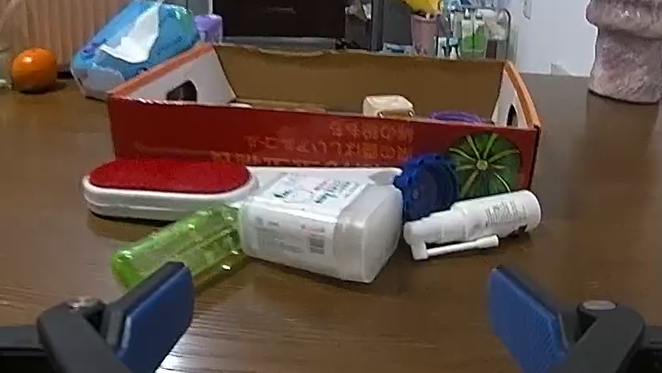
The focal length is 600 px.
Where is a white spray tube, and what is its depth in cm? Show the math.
Pixel: (474, 224)
Edges: (467, 201), (477, 249)
Apparent size = √((477 − 467)² + (249 − 201)²) = 49 px
Real size ≈ 3.2 cm
Distance = focal length × real size / apparent size = 600 × 3.2 / 49 = 39.2 cm
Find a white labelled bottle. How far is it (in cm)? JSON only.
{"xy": [322, 225], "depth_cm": 33.2}
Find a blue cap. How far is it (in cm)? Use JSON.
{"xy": [426, 184], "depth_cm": 39.0}
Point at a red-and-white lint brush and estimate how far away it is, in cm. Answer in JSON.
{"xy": [169, 188], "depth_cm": 39.6}
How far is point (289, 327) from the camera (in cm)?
30.3
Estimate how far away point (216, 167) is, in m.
0.424
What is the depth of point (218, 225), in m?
0.351
